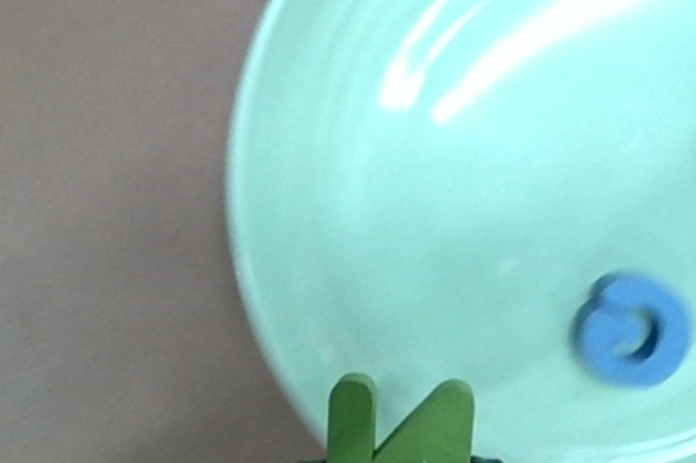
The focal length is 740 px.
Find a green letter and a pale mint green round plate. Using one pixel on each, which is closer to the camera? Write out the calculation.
Green letter: at (433, 437), depth ≈ 14.8 cm
Pale mint green round plate: at (512, 31), depth ≈ 19.4 cm
Comparison: 14.8 < 19.4
Answer: green letter
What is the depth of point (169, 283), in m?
0.20
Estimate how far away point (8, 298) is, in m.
0.20
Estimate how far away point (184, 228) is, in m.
0.20
